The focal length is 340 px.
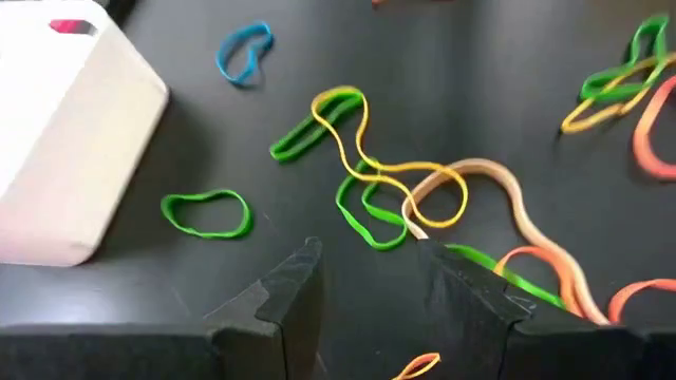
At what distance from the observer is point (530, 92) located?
233mm

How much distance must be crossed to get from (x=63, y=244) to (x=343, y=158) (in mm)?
210

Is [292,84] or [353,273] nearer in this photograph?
[353,273]

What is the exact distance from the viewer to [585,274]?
0.187m

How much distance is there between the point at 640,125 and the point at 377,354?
21.0 cm

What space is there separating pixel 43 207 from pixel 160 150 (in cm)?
9.2

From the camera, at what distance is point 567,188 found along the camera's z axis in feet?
0.674

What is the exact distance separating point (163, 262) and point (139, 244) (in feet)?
0.093

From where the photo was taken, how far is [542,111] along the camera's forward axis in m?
0.227

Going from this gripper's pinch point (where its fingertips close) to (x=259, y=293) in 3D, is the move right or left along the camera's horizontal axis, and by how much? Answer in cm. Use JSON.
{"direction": "left", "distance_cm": 2.6}

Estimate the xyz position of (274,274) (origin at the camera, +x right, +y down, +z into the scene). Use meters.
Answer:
(-0.015, 0.019, 0.078)

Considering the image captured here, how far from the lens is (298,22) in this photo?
1.014 feet

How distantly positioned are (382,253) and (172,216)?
16.3 cm

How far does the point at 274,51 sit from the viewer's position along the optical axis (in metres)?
0.303

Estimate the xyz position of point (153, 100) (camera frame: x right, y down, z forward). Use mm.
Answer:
(-163, -81, 296)

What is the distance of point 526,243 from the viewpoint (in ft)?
0.655

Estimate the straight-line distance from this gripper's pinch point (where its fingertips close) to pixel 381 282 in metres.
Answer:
0.108

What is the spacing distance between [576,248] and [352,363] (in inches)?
5.67

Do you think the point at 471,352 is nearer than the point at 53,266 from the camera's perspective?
Yes

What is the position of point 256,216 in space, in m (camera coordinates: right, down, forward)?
(-0.061, 0.017, 0.247)

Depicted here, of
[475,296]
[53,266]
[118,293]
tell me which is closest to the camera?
[475,296]

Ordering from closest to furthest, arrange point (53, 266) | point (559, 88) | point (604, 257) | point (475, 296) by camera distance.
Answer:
point (475, 296)
point (604, 257)
point (559, 88)
point (53, 266)

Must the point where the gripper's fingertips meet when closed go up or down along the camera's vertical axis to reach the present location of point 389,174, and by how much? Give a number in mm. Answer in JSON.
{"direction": "up", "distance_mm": 32}

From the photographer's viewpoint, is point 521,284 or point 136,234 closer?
point 521,284

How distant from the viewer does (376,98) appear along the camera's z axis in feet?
0.854

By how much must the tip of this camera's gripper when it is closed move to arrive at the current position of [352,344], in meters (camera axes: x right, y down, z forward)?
(-0.003, 0.070, 0.092)

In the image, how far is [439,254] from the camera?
91 millimetres
